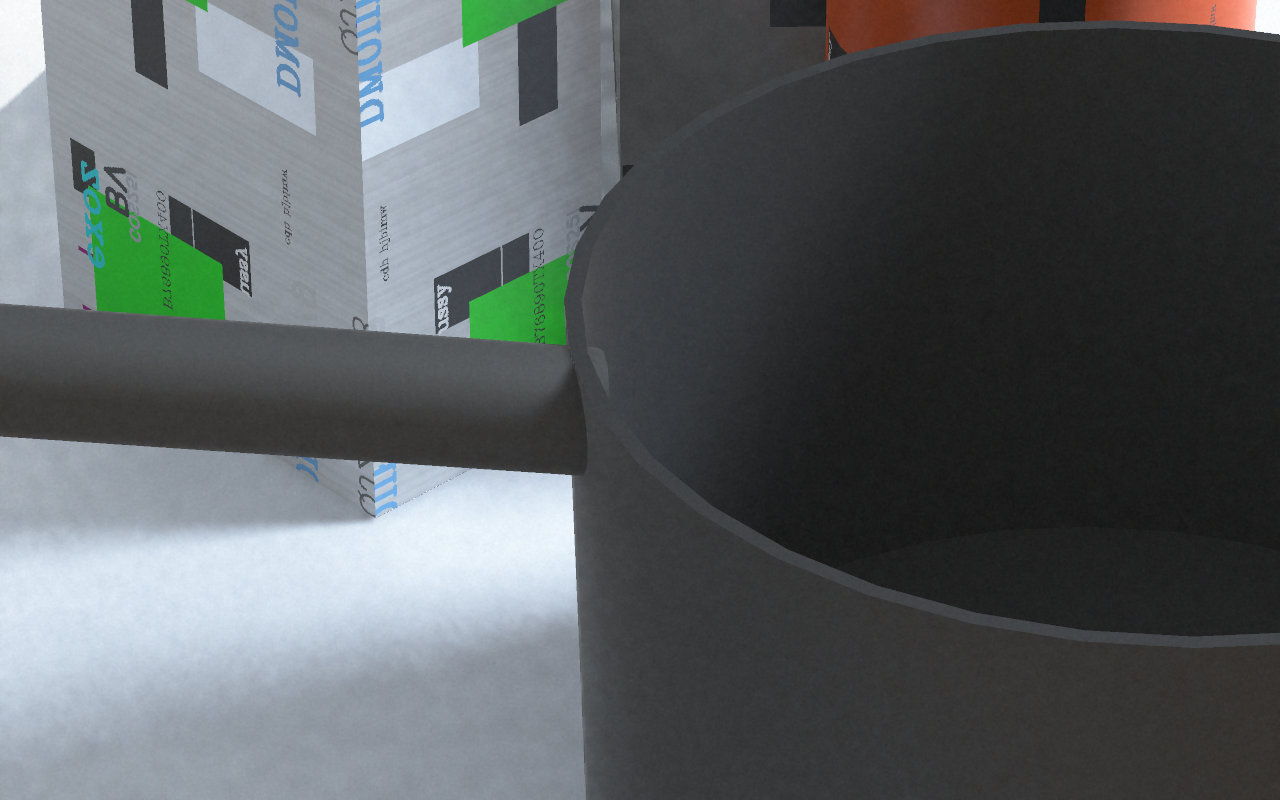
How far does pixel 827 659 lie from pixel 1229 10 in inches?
10.02

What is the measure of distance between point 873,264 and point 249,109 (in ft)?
0.42

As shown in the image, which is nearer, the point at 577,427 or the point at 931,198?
the point at 577,427

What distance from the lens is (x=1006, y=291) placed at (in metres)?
0.96

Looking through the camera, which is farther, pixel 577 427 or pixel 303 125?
pixel 303 125

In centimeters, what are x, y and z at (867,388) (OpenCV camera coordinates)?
(4.4, -0.2, 96.1)

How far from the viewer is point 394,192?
964 mm

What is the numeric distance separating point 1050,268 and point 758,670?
17.9cm

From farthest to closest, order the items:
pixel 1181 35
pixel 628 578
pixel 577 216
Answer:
pixel 577 216, pixel 1181 35, pixel 628 578

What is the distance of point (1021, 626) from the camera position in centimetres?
77.2

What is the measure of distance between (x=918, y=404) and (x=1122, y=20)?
8.7 centimetres

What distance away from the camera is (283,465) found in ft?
3.33

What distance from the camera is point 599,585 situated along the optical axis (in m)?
0.84

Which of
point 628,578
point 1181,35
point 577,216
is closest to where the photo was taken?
point 628,578

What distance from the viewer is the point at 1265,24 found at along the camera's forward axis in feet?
3.84

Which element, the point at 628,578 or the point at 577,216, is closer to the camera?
the point at 628,578

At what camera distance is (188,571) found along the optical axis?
98.5 centimetres

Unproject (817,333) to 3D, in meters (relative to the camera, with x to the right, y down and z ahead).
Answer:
(0.034, -0.013, 0.947)

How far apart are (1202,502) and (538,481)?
13.4cm

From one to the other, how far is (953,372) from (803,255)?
4.8 centimetres

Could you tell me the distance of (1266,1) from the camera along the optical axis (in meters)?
1.18

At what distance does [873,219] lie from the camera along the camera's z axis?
942 millimetres

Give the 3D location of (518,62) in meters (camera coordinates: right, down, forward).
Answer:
(-0.024, -0.066, 0.974)
